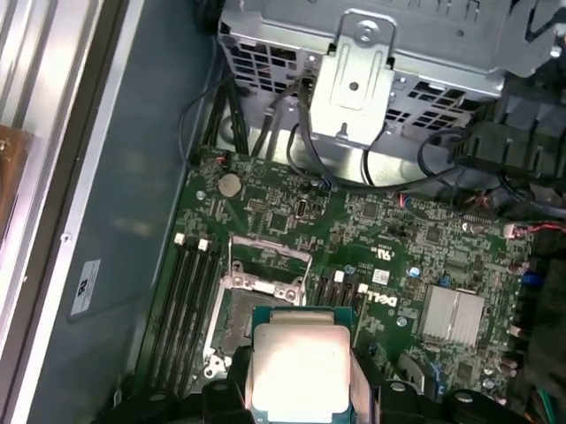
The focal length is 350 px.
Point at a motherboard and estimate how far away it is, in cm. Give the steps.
Position in the image: (263, 236)
Edge pixels: (163, 265), (509, 339)
Size in the image = √((509 − 163)² + (339 − 265)²) = 354 px
Physical size ≈ 30.4 cm
Distance from the camera = focal length × physical size / size in the image = 350 × 30.4 / 354 = 30.1 cm
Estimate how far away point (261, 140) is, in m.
0.324
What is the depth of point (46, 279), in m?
0.156
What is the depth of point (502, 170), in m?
0.239
